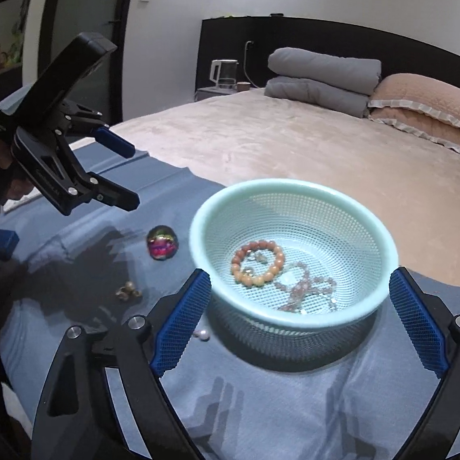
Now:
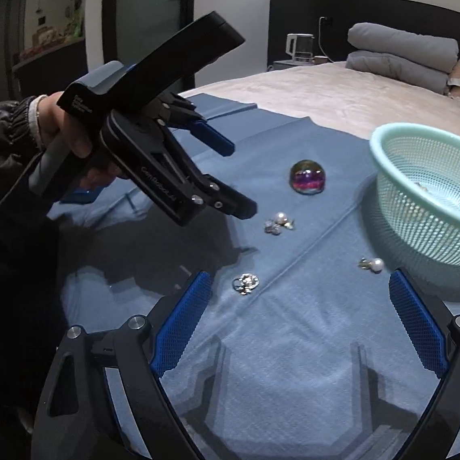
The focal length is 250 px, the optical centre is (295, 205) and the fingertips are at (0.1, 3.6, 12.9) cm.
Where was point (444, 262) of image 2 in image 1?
[279, 332]
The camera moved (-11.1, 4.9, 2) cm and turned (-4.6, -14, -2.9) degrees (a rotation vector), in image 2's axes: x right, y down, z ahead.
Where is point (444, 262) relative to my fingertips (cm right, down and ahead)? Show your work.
In image 1: (279, 332)
Lens distortion: too large to triangulate
Depth ~ 20.0 cm
Right of the camera ~ 14.0 cm
Down from the camera ~ 5.4 cm
Offset = (right, down, depth) - fingertips = (14.0, 5.4, 20.0) - (0.1, 3.6, 12.9) = (13.9, 1.8, 7.1) cm
Between the fingers? no
